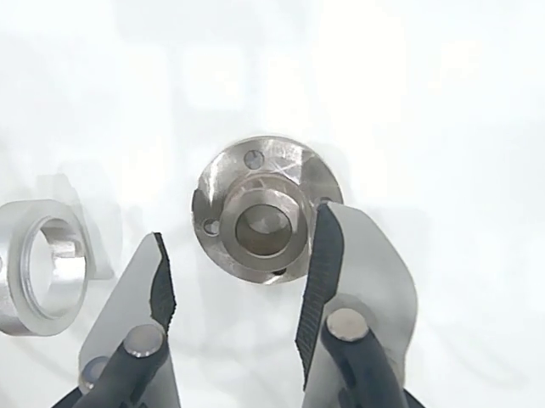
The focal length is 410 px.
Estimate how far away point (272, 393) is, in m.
0.188
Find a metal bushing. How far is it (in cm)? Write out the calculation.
Position in the image: (6, 293)
Edges: (31, 200), (31, 334)
Span in the image = 334 - 200 = 134 px
True span ~ 4.6 cm
Depth = focal length * true span / span in the image = 410 * 4.6 / 134 = 14.1 cm
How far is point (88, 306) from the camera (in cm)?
18.0
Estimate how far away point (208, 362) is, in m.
0.185
